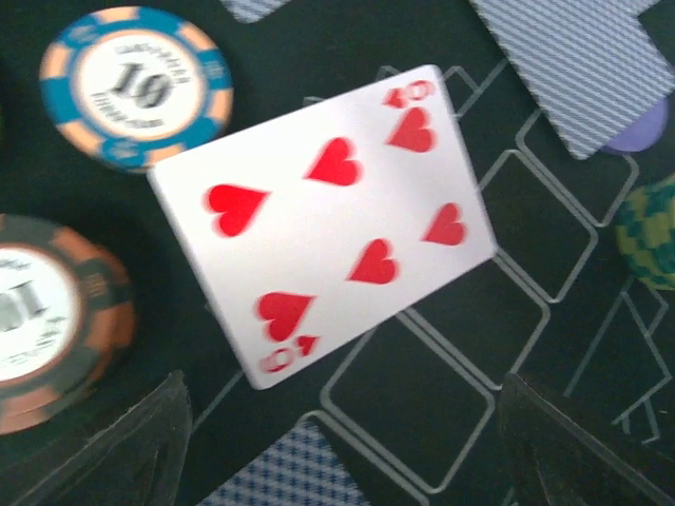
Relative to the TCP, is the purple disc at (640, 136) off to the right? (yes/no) yes
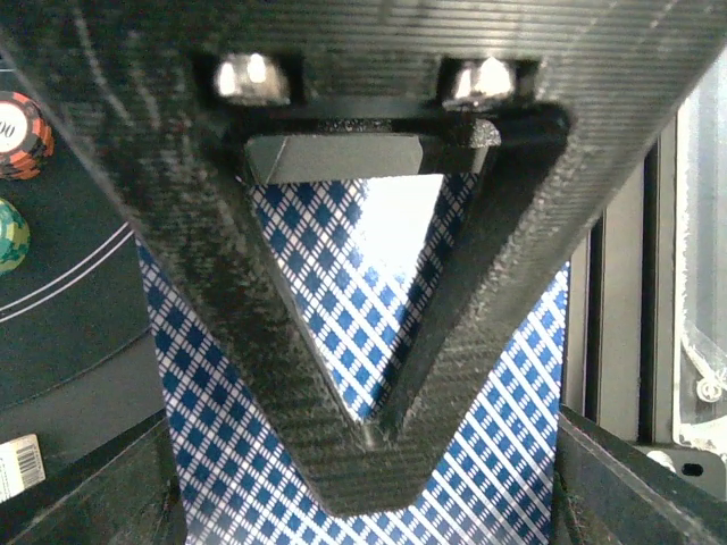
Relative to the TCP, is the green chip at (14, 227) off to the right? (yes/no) no
